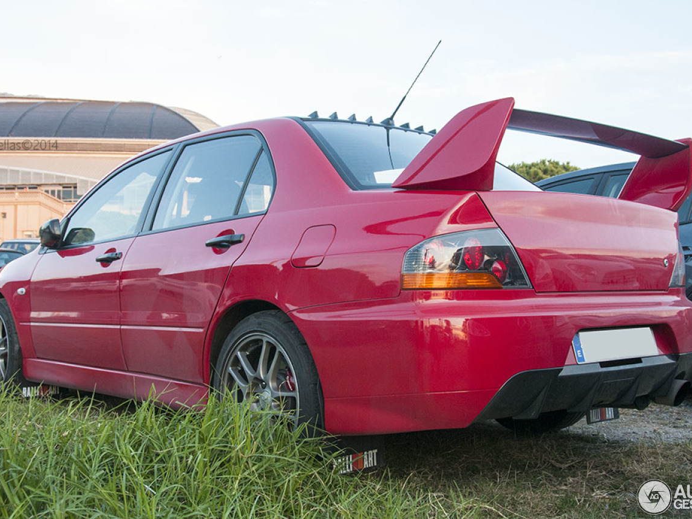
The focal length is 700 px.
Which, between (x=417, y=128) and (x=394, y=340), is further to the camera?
(x=417, y=128)

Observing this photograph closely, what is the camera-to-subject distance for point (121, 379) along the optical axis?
364cm

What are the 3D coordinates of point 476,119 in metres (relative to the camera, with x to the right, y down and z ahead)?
(0.47, -0.51, 2.55)

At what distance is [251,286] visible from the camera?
9.25 feet

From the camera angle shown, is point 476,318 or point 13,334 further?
point 13,334

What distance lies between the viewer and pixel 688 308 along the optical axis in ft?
9.38

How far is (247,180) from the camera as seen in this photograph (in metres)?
3.20

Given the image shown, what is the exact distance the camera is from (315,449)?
98.8 inches

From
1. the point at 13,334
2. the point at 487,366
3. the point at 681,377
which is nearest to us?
the point at 487,366

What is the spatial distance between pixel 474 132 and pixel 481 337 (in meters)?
0.75

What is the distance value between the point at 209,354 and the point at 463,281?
4.21 ft

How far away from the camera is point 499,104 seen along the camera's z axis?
2547mm

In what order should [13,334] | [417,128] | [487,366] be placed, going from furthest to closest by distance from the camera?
[13,334] > [417,128] > [487,366]

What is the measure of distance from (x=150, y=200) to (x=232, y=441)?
6.01 ft

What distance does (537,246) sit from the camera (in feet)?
8.04

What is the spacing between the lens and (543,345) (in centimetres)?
232

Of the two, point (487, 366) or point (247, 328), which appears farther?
point (247, 328)

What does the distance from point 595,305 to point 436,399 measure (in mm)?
710

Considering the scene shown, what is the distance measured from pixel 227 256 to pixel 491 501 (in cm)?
144

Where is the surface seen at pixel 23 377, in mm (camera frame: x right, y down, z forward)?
(-2127, 778, 4609)

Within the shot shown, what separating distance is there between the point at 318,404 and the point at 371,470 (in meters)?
0.39

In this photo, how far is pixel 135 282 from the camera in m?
3.52

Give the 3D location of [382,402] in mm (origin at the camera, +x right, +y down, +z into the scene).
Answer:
(122, 486, 2378)
